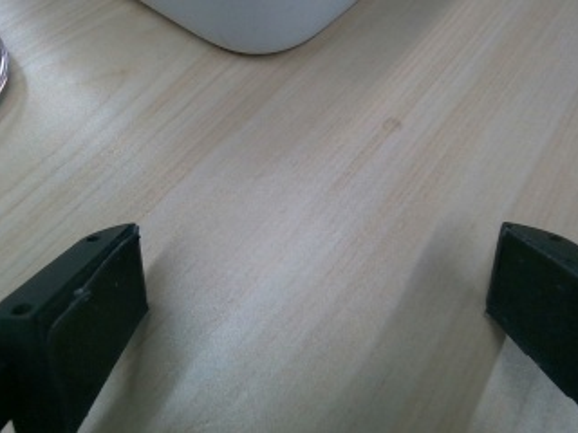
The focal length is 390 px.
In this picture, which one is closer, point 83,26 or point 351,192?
point 351,192

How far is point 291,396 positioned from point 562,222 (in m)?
0.091

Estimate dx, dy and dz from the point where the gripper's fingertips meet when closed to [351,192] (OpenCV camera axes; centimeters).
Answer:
(1.2, -1.5, 0.3)

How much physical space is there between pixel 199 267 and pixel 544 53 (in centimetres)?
14.7

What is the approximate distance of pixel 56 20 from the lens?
0.489 feet

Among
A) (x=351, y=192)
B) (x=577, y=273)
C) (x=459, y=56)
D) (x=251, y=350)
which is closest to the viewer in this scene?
(x=577, y=273)

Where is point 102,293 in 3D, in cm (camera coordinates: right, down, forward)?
(-3.4, 1.4, 7.1)

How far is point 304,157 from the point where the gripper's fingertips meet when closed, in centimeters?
2.7

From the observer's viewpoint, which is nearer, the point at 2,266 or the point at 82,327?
the point at 82,327

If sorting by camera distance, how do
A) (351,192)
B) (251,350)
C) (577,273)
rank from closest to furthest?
(577,273) < (251,350) < (351,192)

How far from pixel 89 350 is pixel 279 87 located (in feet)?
0.332

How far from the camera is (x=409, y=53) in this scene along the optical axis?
0.145 meters

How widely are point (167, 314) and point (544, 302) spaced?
82 mm

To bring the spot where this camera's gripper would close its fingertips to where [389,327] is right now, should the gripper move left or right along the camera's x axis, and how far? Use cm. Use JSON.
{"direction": "right", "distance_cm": 1.9}

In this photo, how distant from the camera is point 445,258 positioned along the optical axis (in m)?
0.108

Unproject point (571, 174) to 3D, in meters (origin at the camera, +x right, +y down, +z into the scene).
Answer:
(0.087, -0.013, 0.122)

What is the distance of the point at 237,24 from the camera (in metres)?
0.127

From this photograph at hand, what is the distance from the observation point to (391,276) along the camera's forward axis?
0.345 ft

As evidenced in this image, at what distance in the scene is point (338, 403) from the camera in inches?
3.57

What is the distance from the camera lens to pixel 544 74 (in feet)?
0.466

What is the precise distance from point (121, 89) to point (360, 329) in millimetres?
110

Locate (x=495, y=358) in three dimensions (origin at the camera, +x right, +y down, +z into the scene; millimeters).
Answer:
(50, 35, 96)

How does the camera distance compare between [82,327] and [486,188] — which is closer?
[82,327]

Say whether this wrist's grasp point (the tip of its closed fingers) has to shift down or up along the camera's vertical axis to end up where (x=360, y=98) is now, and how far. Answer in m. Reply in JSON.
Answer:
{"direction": "up", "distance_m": 0.048}

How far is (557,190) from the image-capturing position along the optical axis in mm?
119

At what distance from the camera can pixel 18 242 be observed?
0.107 meters

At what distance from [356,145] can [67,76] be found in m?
0.104
